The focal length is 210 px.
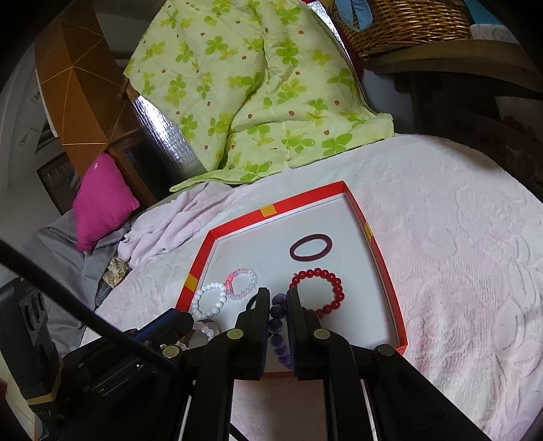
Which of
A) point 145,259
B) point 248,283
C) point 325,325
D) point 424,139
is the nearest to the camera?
point 325,325

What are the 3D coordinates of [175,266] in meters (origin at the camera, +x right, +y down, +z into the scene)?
(-0.222, 0.060, 0.425)

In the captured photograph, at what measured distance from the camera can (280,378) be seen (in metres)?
0.164

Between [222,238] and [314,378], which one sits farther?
[222,238]

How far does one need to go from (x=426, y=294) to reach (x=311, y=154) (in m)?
0.489

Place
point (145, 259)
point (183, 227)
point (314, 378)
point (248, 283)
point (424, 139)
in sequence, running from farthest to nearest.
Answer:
point (145, 259), point (183, 227), point (424, 139), point (248, 283), point (314, 378)

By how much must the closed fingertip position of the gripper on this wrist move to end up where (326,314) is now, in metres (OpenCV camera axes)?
(0.050, 0.039, 0.066)

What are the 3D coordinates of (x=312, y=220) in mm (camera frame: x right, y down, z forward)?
(57, -28, 316)

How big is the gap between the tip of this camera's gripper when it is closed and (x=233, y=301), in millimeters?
151

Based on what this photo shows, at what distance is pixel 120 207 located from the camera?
662 millimetres

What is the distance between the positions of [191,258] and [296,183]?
0.290m

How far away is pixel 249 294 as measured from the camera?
0.260m

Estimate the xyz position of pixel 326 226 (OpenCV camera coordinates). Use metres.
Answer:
(0.073, -0.018, 0.292)

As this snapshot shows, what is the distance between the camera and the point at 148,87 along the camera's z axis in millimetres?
629

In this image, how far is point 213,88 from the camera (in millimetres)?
629

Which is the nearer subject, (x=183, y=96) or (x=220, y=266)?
(x=220, y=266)

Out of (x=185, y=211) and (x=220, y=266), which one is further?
(x=185, y=211)

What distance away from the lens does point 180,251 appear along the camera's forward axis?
476mm

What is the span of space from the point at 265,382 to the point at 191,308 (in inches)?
6.55

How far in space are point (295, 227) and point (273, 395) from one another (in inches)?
9.28

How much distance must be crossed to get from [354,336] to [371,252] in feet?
0.331

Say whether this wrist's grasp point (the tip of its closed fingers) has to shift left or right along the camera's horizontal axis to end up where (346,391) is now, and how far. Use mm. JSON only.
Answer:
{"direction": "right", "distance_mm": 20}

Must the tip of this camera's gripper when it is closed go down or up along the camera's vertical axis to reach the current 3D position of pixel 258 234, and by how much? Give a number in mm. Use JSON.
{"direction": "up", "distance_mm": 44}

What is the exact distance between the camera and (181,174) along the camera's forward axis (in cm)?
98.3

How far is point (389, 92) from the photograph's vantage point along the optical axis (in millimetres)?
644

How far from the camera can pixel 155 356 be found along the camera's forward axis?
2.09 inches

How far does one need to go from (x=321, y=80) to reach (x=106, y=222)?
1010mm
